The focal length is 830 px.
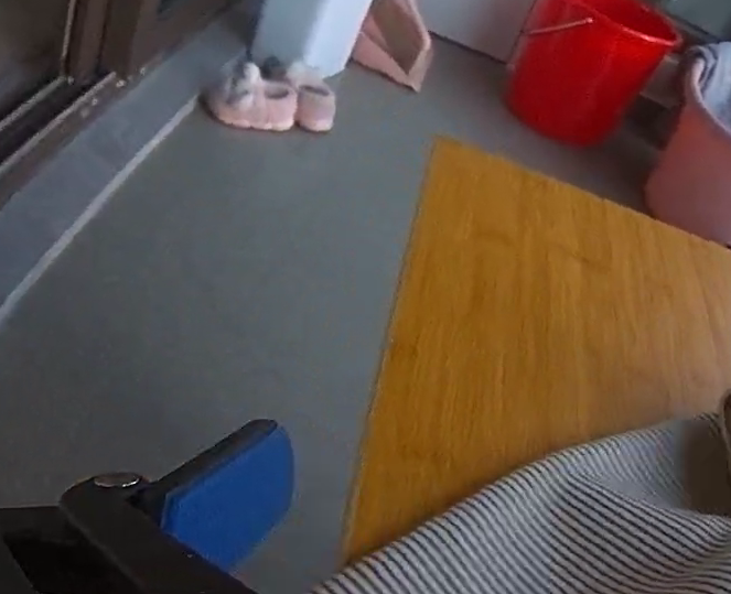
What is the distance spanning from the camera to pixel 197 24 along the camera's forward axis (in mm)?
1576

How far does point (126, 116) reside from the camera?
1330 millimetres

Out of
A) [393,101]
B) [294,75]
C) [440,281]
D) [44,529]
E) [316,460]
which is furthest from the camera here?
[393,101]

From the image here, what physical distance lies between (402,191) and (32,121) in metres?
0.661

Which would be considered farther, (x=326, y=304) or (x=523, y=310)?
(x=326, y=304)

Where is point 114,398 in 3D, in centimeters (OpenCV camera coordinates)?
(-30.0, 12.0, 94.1)

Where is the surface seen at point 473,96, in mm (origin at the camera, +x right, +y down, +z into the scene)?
(246, -469, 1881)

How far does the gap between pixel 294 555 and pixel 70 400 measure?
31.0 centimetres

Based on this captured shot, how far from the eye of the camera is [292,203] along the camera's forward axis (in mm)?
1335

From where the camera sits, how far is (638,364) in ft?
1.337

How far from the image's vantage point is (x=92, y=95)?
126.8 centimetres

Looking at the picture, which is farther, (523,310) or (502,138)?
(502,138)

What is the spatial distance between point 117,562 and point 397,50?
1819 millimetres

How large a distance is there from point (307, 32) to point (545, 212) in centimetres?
117.7

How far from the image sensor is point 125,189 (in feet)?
3.987

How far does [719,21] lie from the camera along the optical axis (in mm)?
1932

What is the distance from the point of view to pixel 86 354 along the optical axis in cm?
97.2
